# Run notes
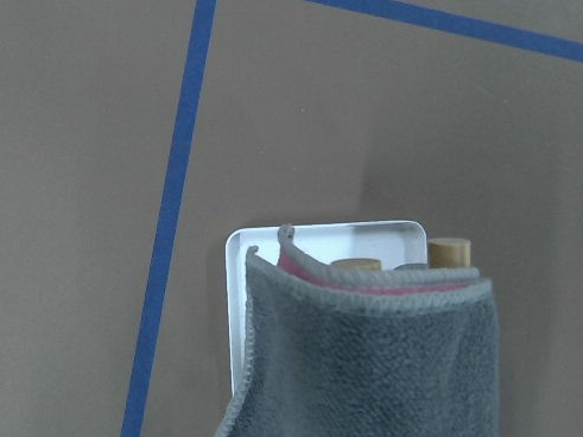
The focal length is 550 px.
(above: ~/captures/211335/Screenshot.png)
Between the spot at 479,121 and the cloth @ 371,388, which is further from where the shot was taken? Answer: Probably the spot at 479,121.
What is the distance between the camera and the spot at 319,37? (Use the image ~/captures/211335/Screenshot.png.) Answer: I'd say 287mm.
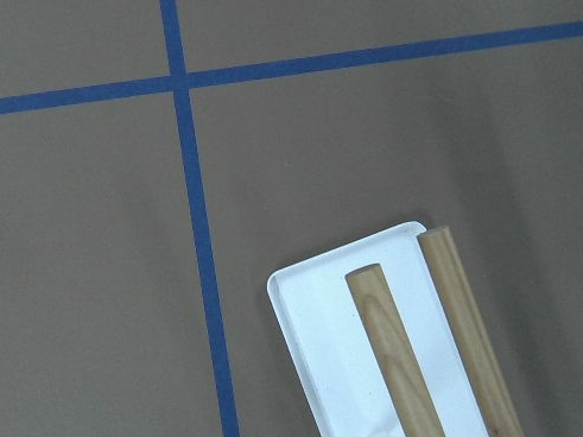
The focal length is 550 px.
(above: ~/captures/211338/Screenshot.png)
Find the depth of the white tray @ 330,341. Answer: Looks like 344mm.
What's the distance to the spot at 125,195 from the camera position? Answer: 336mm or so.
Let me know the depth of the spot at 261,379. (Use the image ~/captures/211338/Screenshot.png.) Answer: Close to 341mm.
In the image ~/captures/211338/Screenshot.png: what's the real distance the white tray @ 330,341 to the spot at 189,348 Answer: approx 87mm
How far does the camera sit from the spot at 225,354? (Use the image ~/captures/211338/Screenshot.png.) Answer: Somewhere near 339mm.
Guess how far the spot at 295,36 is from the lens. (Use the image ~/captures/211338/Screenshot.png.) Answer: Looks like 349mm.
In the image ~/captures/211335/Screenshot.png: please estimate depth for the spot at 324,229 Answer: About 292mm.
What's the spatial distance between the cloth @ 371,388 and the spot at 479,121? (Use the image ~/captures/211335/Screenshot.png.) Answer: roughly 191mm
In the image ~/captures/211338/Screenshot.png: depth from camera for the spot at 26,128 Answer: Maybe 331mm.
